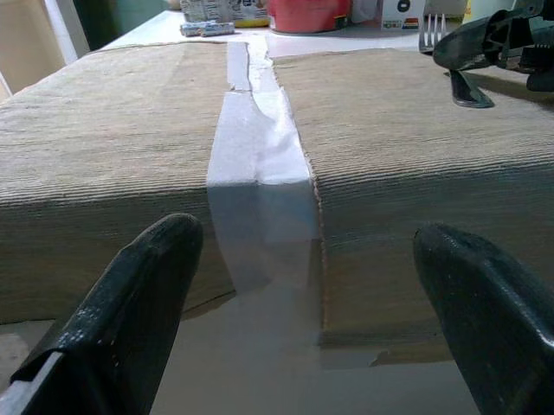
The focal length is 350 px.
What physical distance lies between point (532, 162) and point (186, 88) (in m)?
0.229

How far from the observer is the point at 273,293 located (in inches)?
8.38

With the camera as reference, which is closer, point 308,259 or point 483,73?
point 308,259

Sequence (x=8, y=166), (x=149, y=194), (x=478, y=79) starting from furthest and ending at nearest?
(x=478, y=79)
(x=8, y=166)
(x=149, y=194)

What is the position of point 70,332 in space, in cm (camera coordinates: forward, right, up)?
(5.6, -3.4, -2.0)

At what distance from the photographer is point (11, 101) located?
25.7 centimetres

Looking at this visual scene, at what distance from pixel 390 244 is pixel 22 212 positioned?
171 mm

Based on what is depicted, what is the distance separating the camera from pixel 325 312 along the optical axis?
210mm

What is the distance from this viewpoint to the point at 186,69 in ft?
1.042

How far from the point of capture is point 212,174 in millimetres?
158

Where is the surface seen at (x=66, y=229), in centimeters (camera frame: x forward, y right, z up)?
(15.8, -9.7, -1.0)

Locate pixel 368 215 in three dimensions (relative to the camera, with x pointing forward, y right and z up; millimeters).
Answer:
(164, 41, -4)

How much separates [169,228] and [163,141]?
11.6cm

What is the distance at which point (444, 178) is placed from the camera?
15.5 centimetres

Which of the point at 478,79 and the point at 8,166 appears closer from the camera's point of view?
the point at 8,166

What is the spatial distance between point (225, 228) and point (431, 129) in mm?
119

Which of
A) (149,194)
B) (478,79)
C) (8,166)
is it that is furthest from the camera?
(478,79)

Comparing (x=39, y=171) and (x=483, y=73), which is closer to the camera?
(x=39, y=171)

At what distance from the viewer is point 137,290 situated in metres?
0.066

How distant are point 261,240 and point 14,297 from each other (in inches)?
5.21

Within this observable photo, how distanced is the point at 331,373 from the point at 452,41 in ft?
0.872

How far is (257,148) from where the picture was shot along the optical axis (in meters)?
0.178

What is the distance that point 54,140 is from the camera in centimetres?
19.8
